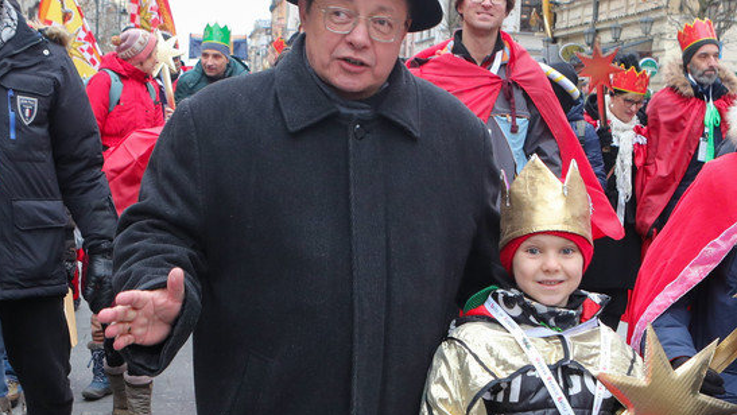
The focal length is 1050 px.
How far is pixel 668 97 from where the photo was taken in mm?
6919

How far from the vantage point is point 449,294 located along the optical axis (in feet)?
8.11

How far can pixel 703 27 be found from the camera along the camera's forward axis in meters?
7.12

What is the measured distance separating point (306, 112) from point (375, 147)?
0.17 metres

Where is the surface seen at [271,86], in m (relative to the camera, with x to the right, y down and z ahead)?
(-0.21, -0.26, 2.33)

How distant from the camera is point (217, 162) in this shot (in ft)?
7.43

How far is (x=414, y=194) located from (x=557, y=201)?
391 millimetres

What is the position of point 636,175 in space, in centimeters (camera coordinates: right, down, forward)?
(189, -22, 740)

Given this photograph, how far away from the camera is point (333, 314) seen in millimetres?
2213

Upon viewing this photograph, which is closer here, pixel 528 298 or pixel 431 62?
pixel 528 298

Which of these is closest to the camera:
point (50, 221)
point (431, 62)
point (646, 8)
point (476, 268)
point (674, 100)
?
point (476, 268)

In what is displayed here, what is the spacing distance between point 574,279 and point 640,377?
1.00 ft

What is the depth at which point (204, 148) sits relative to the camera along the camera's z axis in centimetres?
228

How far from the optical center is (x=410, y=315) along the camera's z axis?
2310 millimetres

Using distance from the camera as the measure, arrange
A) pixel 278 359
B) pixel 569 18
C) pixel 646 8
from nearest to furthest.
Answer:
pixel 278 359 < pixel 646 8 < pixel 569 18

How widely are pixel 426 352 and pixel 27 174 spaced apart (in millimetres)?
2218

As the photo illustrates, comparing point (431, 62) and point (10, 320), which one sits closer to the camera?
point (10, 320)

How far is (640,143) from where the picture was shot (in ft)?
24.9

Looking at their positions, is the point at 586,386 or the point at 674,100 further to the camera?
the point at 674,100

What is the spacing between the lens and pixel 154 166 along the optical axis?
233 centimetres

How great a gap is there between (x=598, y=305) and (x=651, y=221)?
433 centimetres

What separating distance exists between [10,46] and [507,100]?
7.63 feet

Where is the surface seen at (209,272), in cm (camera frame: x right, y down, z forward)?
(-35, 15, 233)
